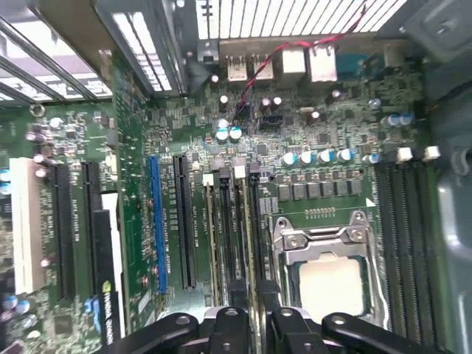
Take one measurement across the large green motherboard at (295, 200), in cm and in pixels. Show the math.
Actual span ~ 28.1 cm
Edge pixels: (40, 206), (435, 198)
Apparent span = sqrt((435 - 40)**2 + (206 - 198)**2) = 395 px
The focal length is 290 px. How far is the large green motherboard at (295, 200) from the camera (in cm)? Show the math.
Depth = focal length * actual span / apparent span = 290 * 28.1 / 395 = 20.6 cm
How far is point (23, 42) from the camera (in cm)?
12.9
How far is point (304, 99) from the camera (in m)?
0.214
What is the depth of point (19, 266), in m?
0.181
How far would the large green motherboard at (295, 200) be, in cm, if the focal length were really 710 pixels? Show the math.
Depth = focal length * actual span / apparent span = 710 * 28.1 / 395 = 50.5 cm
